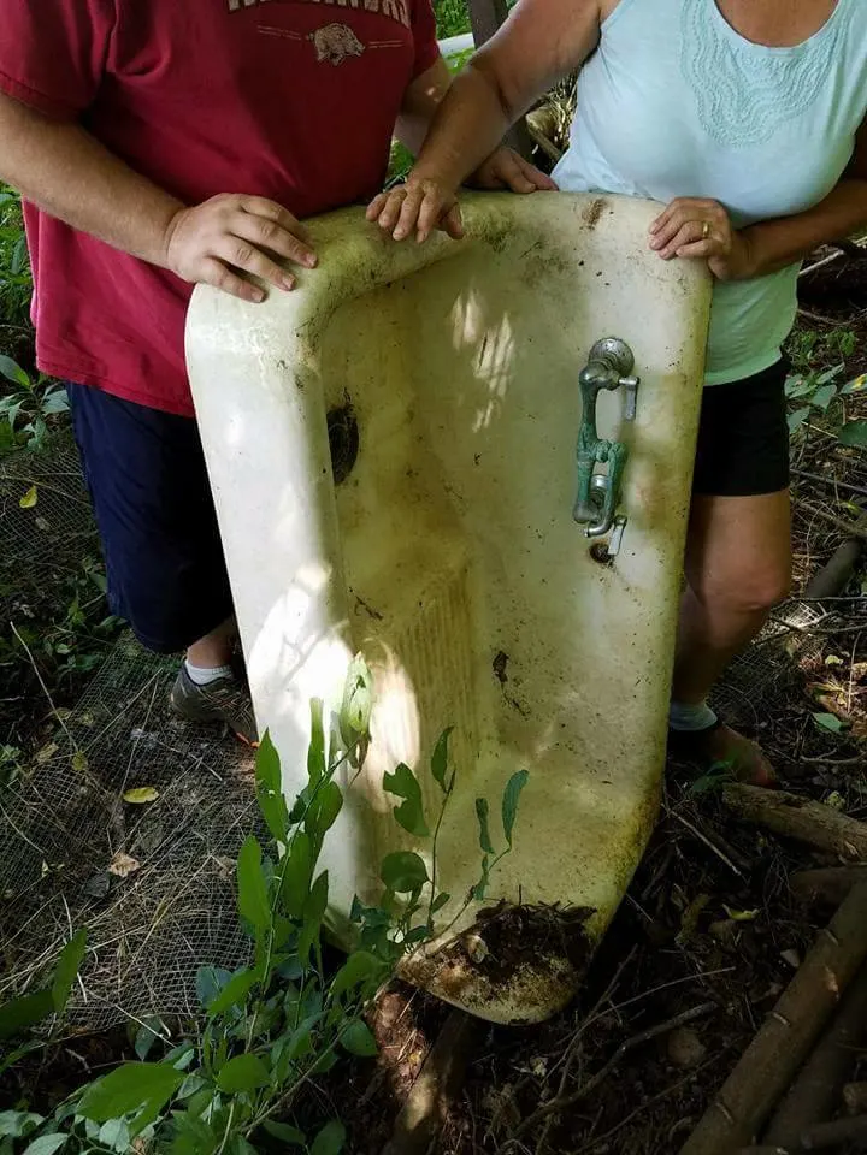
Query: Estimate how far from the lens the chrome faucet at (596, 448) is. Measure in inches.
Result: 85.4 in
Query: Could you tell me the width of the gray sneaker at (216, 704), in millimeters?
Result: 90 mm
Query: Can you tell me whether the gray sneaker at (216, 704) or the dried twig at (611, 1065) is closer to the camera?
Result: the dried twig
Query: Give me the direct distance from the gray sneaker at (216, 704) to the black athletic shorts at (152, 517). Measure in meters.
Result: 0.545 m
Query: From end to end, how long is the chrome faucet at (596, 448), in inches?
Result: 10.6 in
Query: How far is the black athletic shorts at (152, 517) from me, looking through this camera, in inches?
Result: 95.2 in
